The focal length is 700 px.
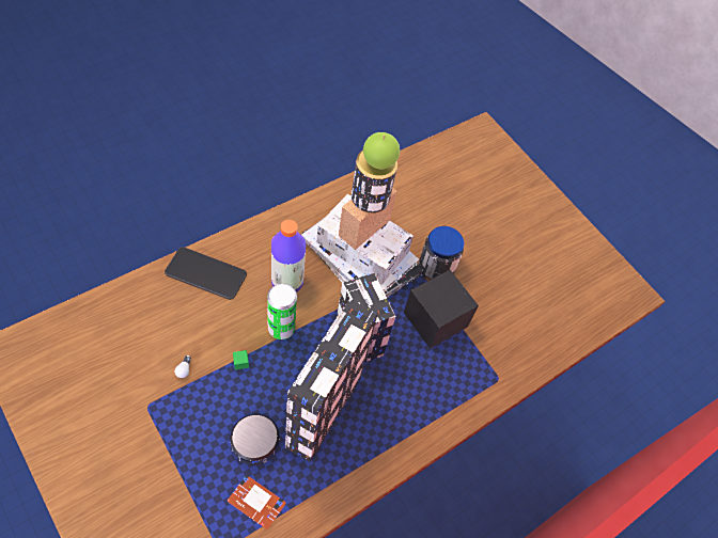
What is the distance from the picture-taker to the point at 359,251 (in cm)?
139.4

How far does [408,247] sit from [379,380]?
0.28 meters

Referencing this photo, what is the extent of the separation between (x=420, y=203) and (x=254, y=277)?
16.41 inches

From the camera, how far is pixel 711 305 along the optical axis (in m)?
2.61

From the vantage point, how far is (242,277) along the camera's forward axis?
1441 millimetres

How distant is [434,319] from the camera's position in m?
1.33

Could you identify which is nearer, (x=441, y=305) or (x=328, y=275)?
(x=441, y=305)

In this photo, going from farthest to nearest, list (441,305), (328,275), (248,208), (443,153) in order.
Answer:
(248,208) → (443,153) → (328,275) → (441,305)

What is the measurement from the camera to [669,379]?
2426 mm

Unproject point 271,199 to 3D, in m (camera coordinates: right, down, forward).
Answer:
(-0.327, -0.263, 2.658)

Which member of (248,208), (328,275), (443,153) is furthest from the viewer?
(248,208)

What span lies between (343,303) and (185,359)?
0.31 m

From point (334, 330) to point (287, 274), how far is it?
0.983 ft

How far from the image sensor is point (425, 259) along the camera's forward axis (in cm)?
145.3

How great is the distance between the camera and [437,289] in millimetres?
1370

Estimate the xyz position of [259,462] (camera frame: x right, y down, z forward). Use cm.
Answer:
(-17.5, 34.0, 123.9)

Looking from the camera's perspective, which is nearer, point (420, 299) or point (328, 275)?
point (420, 299)

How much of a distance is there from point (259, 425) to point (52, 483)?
35.1 cm

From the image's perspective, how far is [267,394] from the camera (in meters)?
1.32

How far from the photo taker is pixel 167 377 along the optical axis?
4.341 feet

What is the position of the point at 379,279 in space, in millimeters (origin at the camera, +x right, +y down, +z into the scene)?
(42, 20, 1419)

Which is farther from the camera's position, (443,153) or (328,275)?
(443,153)

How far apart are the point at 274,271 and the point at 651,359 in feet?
5.41
